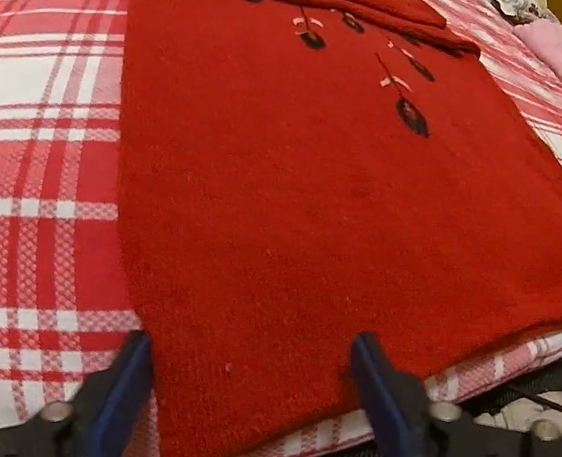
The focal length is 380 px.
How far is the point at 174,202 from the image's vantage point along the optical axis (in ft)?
0.424

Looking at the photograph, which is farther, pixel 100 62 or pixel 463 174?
pixel 463 174

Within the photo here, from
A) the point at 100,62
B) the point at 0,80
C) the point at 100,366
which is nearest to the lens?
the point at 100,366

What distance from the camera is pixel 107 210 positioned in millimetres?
120

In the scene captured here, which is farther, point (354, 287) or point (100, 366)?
point (354, 287)

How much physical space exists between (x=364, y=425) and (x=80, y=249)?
0.393 ft

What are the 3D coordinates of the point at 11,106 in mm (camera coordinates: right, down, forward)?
(-119, -56, 127)

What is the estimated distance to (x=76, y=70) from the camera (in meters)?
0.152

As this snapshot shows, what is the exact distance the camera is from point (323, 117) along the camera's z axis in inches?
7.11

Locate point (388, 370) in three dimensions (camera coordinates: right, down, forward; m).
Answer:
(0.030, 0.038, 0.093)

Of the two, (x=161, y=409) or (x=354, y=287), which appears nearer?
(x=161, y=409)

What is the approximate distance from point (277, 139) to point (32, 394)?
137mm

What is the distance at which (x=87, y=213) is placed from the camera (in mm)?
116

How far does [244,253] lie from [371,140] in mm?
97

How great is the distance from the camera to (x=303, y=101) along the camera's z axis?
0.600 ft

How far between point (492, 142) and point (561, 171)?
0.107m

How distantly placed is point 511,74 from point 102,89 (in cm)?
53.5

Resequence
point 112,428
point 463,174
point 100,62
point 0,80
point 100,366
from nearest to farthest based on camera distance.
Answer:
point 112,428 < point 100,366 < point 0,80 < point 100,62 < point 463,174

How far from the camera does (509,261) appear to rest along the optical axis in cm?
17.3

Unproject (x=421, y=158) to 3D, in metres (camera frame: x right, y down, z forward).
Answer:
(0.077, -0.038, 0.190)

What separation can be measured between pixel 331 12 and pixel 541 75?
1.918ft

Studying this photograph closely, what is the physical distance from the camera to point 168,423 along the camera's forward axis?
97 mm

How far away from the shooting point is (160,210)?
12.6cm
